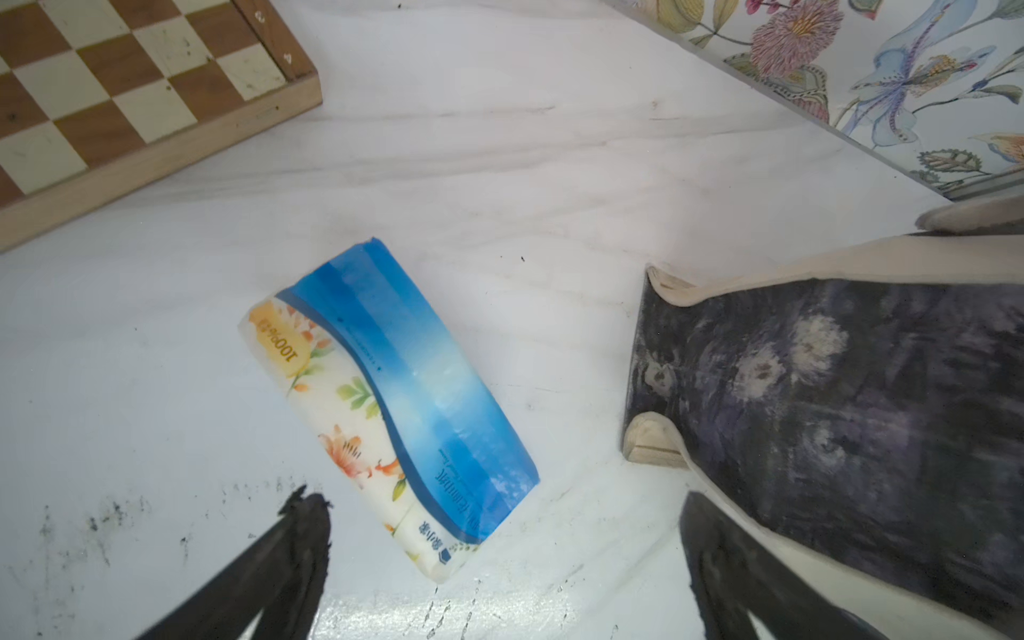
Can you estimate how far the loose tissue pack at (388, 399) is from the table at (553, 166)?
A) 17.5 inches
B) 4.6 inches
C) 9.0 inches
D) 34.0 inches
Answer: C) 9.0 inches
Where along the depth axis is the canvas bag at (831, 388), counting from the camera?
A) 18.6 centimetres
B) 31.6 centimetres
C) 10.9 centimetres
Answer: A) 18.6 centimetres
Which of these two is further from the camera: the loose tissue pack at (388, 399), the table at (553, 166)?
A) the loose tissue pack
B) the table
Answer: B) the table
